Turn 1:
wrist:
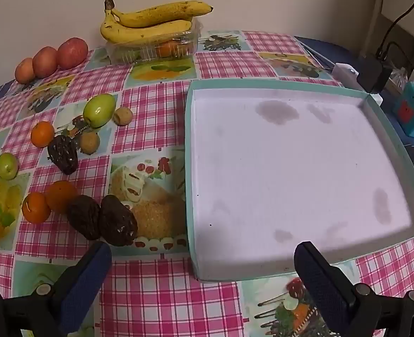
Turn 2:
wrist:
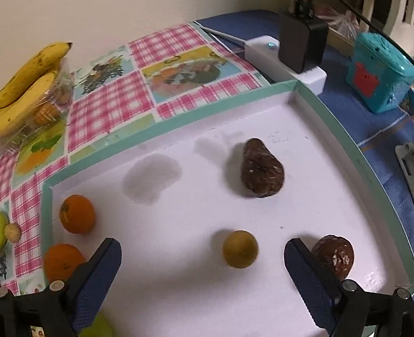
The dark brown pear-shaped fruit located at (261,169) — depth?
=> roughly 6.0 inches
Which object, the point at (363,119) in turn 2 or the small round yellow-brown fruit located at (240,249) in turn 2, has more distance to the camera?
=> the point at (363,119) in turn 2
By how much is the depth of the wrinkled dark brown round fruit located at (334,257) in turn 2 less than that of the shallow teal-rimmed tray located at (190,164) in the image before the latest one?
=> 3.0 inches
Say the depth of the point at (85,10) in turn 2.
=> roughly 10.7 inches
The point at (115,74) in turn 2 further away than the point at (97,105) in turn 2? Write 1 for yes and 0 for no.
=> 1
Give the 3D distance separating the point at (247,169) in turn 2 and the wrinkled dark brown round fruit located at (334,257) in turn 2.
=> roughly 3.5 inches
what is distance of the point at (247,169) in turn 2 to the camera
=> roughly 6.3 inches
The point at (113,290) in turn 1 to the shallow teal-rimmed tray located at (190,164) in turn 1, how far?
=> roughly 5.2 inches
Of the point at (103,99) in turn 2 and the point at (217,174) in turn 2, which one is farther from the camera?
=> the point at (103,99) in turn 2
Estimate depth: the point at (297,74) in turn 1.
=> roughly 12.6 inches
